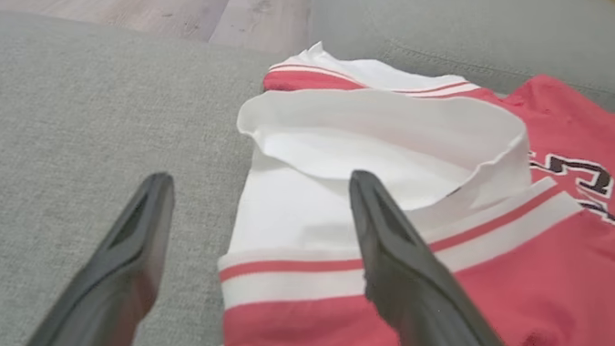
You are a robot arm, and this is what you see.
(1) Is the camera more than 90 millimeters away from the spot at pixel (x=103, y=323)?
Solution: No
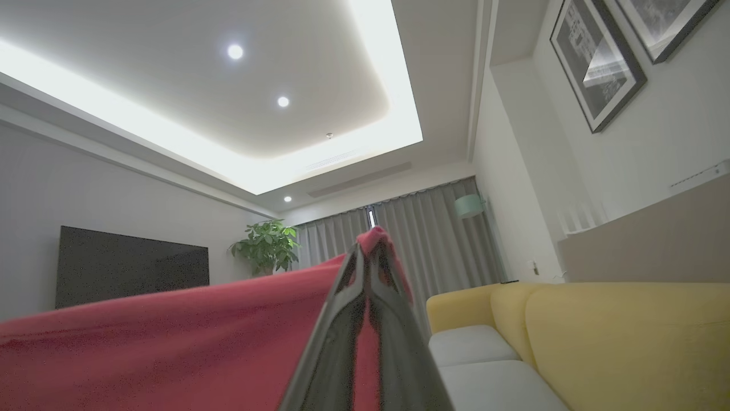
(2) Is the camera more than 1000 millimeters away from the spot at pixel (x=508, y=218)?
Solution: Yes
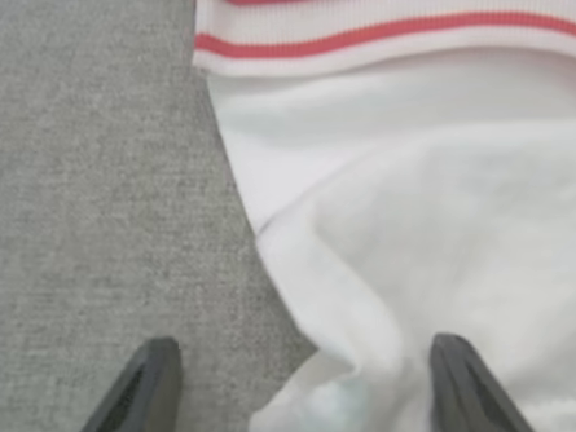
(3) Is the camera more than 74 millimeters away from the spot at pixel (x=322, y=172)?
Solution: Yes
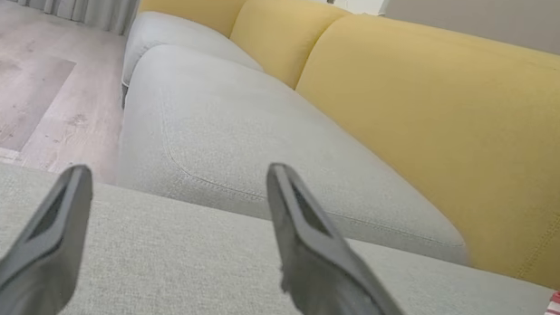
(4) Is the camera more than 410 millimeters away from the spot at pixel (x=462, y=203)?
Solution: Yes
